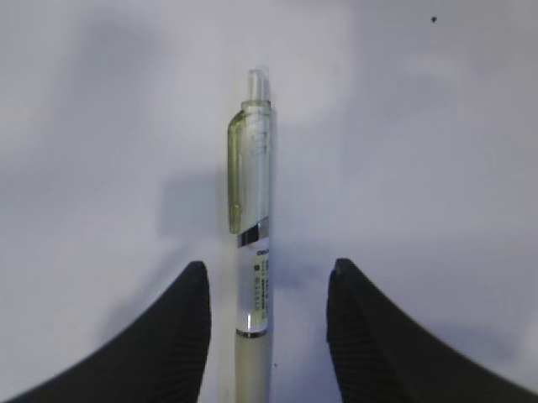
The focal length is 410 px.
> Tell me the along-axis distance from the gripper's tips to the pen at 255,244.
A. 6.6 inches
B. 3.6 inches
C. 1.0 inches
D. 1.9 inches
C. 1.0 inches
